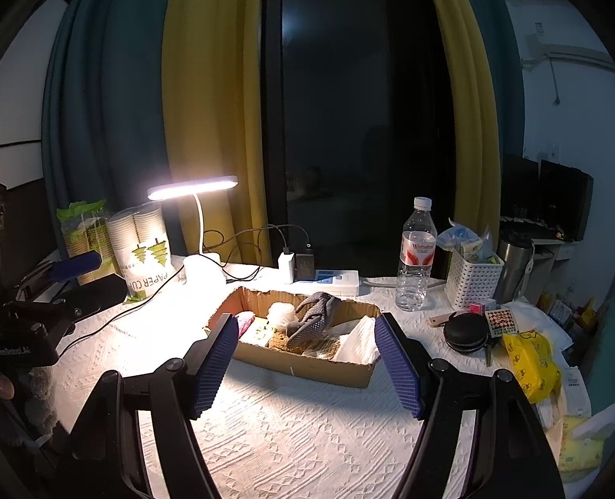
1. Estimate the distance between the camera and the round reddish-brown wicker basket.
I can't tell, because I don't see any round reddish-brown wicker basket.
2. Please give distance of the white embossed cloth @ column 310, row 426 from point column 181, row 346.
The vector from the white embossed cloth @ column 310, row 426 to point column 181, row 346 has a length of 26.9 cm.
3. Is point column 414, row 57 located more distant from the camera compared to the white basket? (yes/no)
yes
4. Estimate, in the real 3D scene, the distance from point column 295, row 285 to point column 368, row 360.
Point column 295, row 285 and point column 368, row 360 are 26.9 cm apart.
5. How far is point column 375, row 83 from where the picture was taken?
The camera depth at point column 375, row 83 is 74.4 cm.
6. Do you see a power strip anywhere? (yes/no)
yes
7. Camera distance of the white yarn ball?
Measured from the camera, the white yarn ball is 38.1 cm away.
